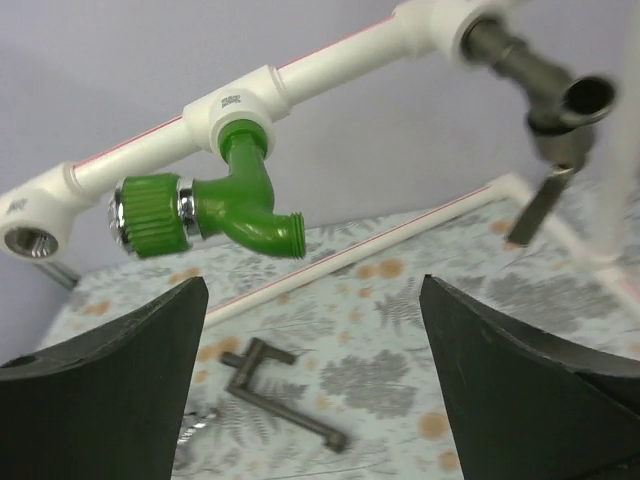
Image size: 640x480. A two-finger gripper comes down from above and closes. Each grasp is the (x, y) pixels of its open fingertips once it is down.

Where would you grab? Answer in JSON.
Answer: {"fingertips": [[267, 416], [301, 357]]}

